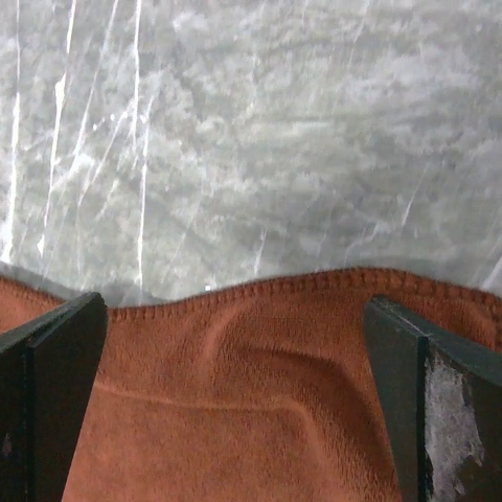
From fingertips to the brown towel @ (x=235, y=417), what's the distance? Report lengths in inches. No need to be exact.
About 2 in from the brown towel @ (x=235, y=417).
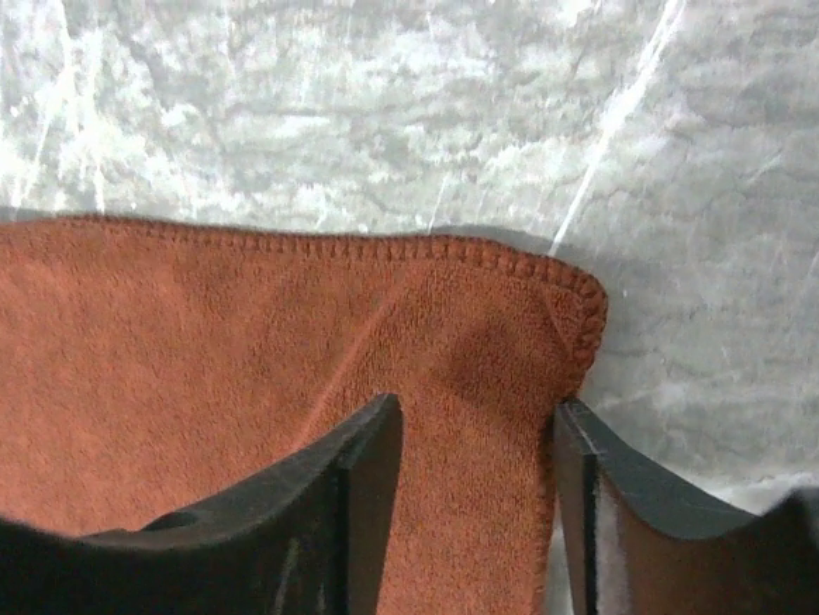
From fingertips to the brown towel @ (x=131, y=355), what's the distance? Report lengths in inches. No need to be exact.
About 5 in from the brown towel @ (x=131, y=355).
